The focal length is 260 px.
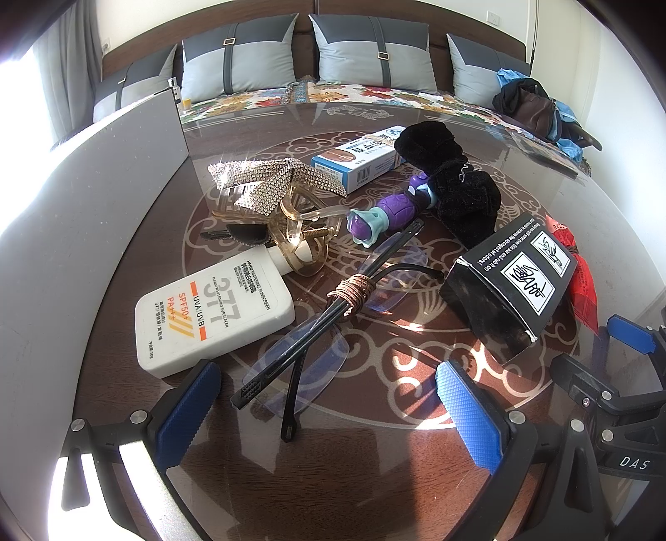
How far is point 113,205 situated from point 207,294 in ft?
0.427

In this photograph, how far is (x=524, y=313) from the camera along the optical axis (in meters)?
0.092

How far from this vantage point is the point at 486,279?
10.3 cm

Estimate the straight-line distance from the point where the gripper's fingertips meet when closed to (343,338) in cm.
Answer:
1.4

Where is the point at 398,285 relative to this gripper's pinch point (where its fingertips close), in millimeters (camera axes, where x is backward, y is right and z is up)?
(-13, 41, 36)

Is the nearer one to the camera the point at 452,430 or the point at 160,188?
the point at 452,430

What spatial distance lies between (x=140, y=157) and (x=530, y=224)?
0.325 m

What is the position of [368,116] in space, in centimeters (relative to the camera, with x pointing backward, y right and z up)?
(-33.9, 6.6, 27.4)

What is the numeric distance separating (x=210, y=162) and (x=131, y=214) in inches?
4.57

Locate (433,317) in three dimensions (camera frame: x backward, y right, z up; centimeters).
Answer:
(-13.1, 5.8, -1.6)

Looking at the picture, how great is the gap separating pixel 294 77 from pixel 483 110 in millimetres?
883

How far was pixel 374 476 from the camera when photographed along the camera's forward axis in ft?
0.281

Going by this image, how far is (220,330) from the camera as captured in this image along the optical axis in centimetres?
10.9

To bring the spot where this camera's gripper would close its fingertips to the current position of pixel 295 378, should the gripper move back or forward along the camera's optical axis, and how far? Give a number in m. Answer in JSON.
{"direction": "back", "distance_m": 0.031}

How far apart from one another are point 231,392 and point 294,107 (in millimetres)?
466

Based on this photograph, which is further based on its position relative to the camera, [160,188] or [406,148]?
[160,188]

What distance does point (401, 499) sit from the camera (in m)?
0.078

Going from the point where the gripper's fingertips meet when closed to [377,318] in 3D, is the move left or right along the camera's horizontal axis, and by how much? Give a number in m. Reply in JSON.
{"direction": "right", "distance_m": 0.027}

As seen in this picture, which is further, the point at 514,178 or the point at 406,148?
the point at 514,178

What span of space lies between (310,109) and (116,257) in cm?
38.5

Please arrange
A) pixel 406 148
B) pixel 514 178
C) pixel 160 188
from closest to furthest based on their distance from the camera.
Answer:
pixel 406 148 → pixel 160 188 → pixel 514 178

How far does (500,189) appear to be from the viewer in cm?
22.0

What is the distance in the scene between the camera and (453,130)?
1.080ft

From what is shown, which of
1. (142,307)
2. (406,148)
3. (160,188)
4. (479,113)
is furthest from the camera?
(479,113)

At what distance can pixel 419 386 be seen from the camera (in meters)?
0.109

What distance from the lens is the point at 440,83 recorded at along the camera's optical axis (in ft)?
2.967

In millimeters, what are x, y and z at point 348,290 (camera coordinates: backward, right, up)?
(-106, 9, -1)
